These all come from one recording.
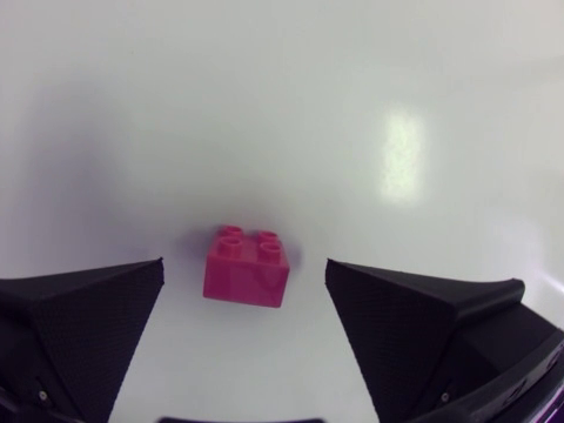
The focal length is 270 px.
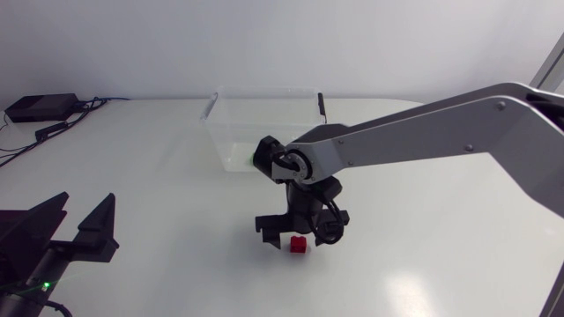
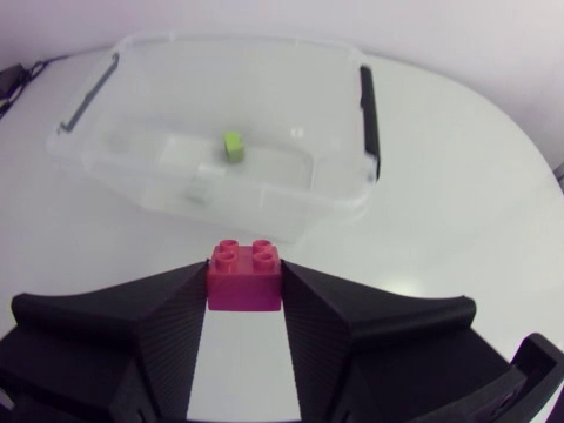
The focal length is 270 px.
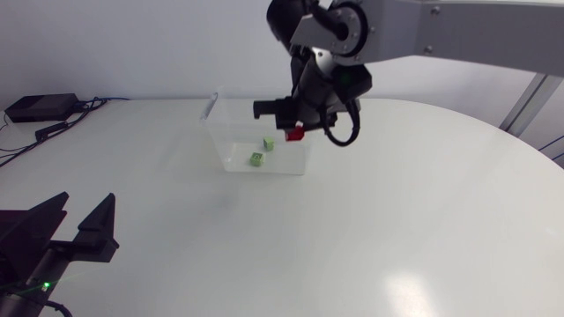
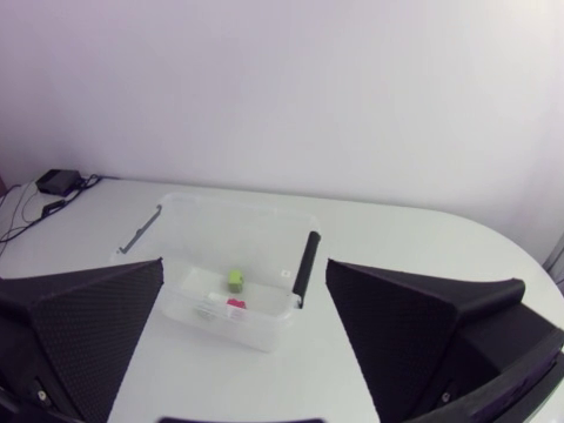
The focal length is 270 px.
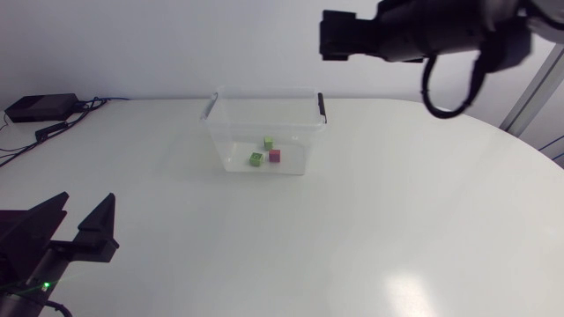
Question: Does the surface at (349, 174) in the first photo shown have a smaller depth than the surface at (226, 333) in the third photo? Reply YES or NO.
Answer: YES

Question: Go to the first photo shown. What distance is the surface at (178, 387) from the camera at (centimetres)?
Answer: 14.9 cm

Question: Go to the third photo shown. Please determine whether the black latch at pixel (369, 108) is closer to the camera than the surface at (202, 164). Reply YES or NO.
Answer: YES

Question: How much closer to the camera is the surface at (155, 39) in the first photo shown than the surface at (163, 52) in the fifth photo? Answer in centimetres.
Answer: 42.1 cm

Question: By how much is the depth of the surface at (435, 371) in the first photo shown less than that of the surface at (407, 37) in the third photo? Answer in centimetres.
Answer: 39.8 cm

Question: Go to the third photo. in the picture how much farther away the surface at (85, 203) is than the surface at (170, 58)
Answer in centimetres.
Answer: 6.9 cm

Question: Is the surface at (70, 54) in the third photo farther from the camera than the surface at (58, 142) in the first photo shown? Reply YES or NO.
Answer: YES

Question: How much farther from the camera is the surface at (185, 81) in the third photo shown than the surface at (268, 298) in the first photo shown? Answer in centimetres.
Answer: 19.8 cm

